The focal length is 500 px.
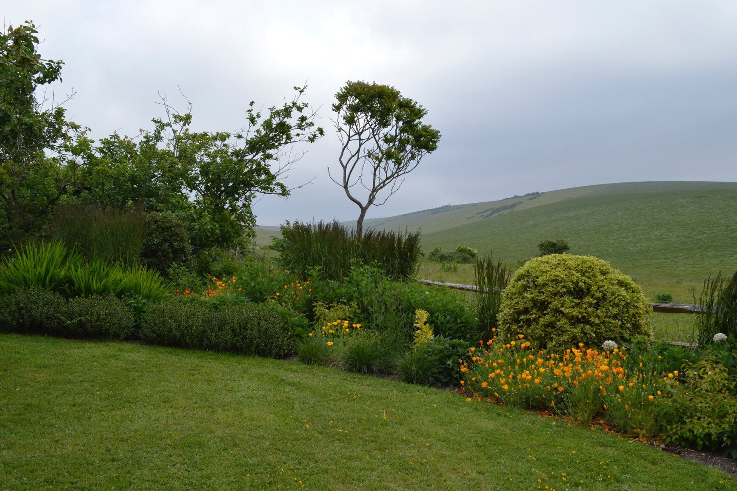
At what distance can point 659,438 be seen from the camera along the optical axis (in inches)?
157

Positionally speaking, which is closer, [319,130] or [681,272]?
[319,130]

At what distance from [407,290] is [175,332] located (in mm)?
3049

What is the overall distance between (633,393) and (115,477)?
3.98 m

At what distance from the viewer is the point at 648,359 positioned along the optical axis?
4.72 m

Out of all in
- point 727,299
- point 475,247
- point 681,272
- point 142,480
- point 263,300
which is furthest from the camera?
point 475,247

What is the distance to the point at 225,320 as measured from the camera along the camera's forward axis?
20.7ft

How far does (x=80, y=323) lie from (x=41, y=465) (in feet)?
11.5

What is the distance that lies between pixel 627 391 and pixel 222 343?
4.44 m

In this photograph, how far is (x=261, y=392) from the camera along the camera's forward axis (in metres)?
4.67

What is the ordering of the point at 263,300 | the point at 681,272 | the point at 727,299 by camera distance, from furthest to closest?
1. the point at 681,272
2. the point at 263,300
3. the point at 727,299

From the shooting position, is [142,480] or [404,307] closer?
[142,480]

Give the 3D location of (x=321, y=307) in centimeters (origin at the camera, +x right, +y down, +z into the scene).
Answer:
(-67, 88, 706)

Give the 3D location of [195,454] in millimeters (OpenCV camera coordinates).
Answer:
(-1195, 1443, 3440)

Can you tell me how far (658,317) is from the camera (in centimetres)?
1155

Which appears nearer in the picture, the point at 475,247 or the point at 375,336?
the point at 375,336

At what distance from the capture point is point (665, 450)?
3845 millimetres

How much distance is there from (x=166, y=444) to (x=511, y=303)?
13.8 feet

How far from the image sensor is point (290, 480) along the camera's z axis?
125 inches

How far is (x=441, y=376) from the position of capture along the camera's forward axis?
18.0ft

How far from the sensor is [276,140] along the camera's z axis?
1789 cm

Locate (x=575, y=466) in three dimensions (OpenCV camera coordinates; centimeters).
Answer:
(146, 156, 349)

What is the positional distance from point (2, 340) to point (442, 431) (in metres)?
5.39
